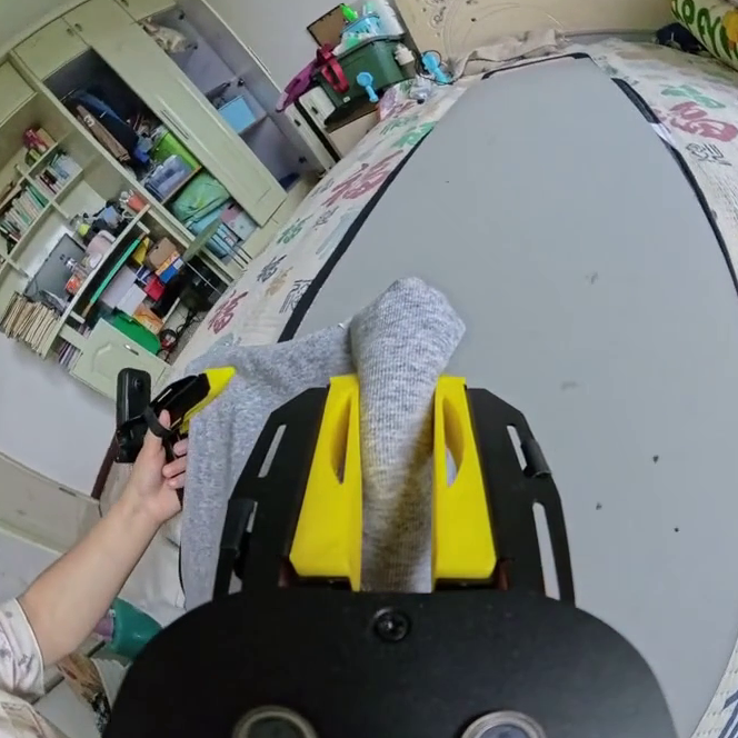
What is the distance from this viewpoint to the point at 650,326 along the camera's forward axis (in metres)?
0.237

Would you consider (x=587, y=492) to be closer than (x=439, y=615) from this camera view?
No

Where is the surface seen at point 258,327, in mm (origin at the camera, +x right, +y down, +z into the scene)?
(-274, -105, 758)

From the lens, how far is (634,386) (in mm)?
222

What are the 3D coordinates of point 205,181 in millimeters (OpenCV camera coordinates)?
(-1972, -2241, 3152)

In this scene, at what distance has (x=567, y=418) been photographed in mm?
245

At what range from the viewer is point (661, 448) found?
18.3cm

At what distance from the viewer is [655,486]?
0.173m

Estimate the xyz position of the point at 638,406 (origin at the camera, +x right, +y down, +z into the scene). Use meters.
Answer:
(0.234, 0.029, 0.212)

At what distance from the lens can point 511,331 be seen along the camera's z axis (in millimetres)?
328

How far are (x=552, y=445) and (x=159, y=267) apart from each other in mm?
4080

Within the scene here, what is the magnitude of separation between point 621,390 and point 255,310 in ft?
2.763

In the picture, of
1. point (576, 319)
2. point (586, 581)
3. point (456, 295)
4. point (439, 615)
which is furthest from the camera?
point (456, 295)

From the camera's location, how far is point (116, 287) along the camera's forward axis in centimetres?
297.1

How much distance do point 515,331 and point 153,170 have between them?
13.723ft

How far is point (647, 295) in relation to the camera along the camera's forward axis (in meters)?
0.252

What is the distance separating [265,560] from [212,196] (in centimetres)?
429.2

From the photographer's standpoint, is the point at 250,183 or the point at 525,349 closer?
the point at 525,349

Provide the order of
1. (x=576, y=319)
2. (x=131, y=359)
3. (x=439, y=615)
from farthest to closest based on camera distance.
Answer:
1. (x=131, y=359)
2. (x=576, y=319)
3. (x=439, y=615)

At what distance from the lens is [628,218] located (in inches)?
12.50

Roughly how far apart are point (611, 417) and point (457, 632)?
0.267 meters

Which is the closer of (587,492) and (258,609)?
(258,609)

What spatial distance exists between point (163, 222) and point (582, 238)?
3961 millimetres
